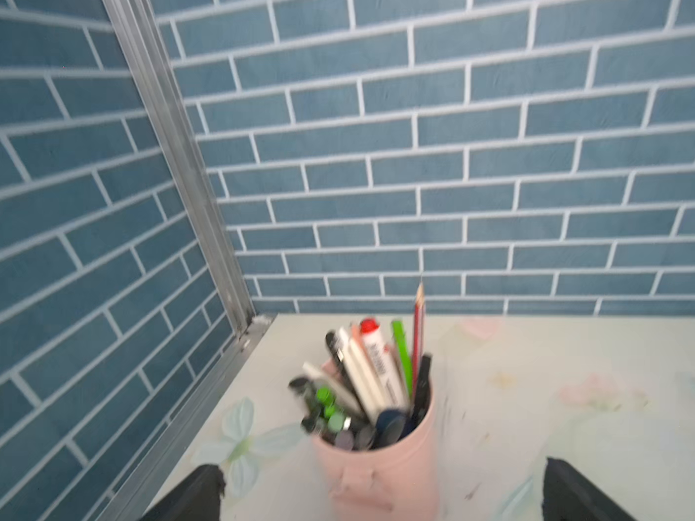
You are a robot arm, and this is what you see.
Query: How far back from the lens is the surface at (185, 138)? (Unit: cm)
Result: 47.7 centimeters.
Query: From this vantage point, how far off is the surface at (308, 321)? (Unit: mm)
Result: 522 millimeters.
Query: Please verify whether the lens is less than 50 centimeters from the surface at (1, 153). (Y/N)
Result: Y.
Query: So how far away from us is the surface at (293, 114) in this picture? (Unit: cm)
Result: 44.3 centimeters.
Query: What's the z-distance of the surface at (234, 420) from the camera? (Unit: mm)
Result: 380 millimeters.
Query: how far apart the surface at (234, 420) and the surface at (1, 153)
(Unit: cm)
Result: 30.6 centimeters.
